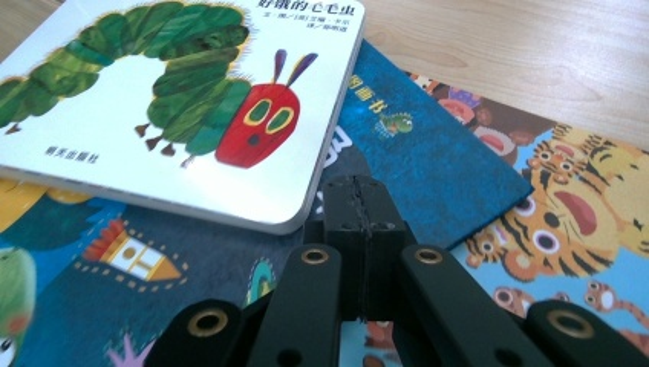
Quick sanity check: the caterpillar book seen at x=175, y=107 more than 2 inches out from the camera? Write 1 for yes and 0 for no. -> 1
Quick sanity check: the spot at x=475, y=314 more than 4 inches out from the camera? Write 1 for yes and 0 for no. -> 0
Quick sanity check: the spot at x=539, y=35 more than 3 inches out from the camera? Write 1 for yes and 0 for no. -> 1
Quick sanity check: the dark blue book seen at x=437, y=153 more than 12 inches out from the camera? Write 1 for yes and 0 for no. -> 0
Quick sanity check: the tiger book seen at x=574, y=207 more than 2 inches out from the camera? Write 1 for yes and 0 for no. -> 1
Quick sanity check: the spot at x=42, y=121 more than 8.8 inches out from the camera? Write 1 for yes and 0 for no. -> 0
